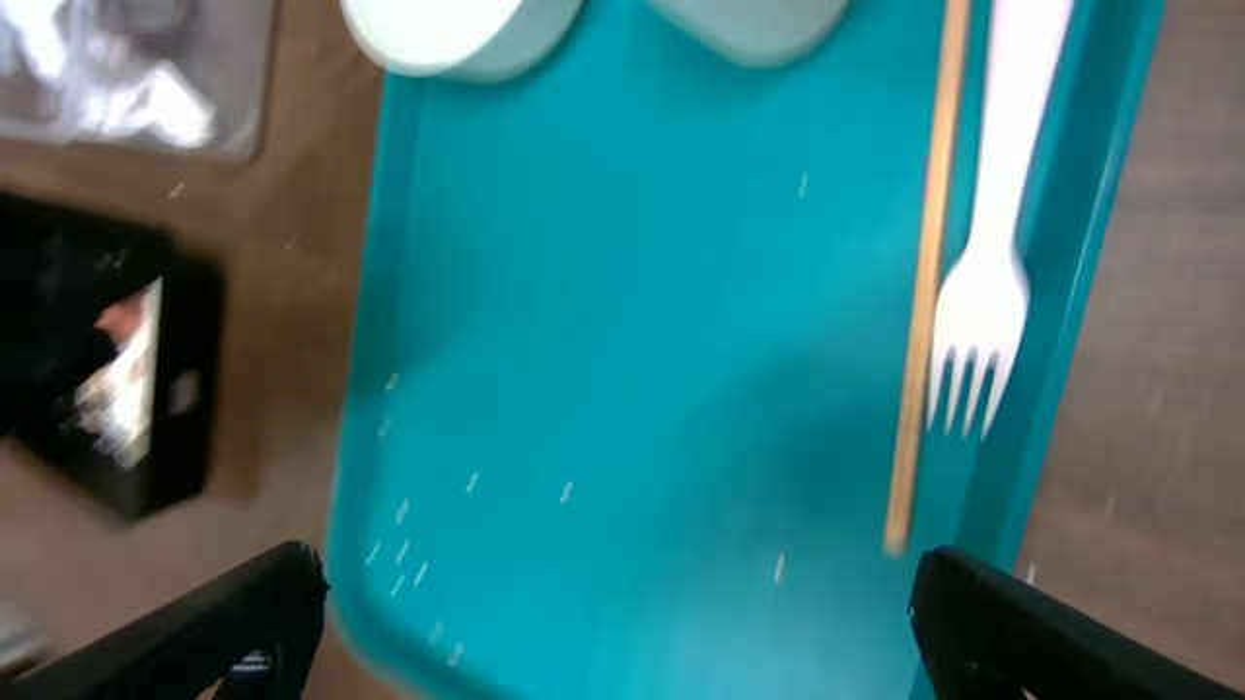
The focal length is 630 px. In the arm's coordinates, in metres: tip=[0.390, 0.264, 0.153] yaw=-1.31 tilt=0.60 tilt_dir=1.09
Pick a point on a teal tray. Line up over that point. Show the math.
Teal tray: at (646, 222)
Going straight down, the gripper lands at: (807, 429)
Gap right in the picture: about -0.066 m
Gap up in the picture: about 0.080 m
Picture right, in the arm's axes = (cos(yaw), sin(yaw)) = (cos(-1.31), sin(-1.31)) = (0.258, -0.966)
Picture up, in the arm's axes = (-sin(yaw), cos(yaw)) = (0.966, 0.258)
Move = gap right * picture right + gap up * picture up = -0.066 * (0.258, -0.966) + 0.080 * (0.966, 0.258) = (0.060, 0.084) m
New position = tip + move = (0.390, 0.264) + (0.060, 0.084) = (0.450, 0.348) m
Distance to move = sqrt(0.060^2 + 0.084^2) = 0.103 m
Lined up before the move (within 0.02 m)? 0.103 >= 0.02, so no
